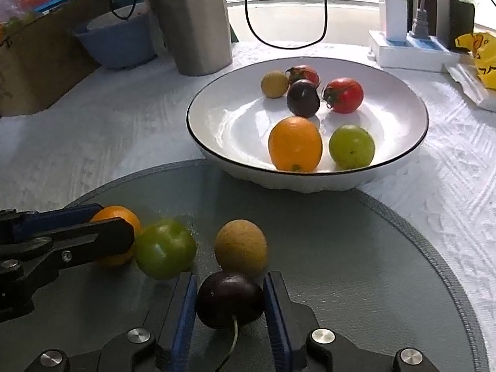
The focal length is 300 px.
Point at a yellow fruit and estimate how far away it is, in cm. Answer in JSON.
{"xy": [239, 245], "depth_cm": 13.5}
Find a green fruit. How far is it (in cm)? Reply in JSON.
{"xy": [351, 145], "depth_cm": 15.8}
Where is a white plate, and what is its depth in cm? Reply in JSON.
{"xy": [231, 119], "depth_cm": 23.6}
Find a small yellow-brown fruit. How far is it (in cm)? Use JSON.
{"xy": [274, 84], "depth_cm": 24.3}
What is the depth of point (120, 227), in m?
0.139
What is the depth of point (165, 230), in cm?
14.2
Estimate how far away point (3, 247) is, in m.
0.093
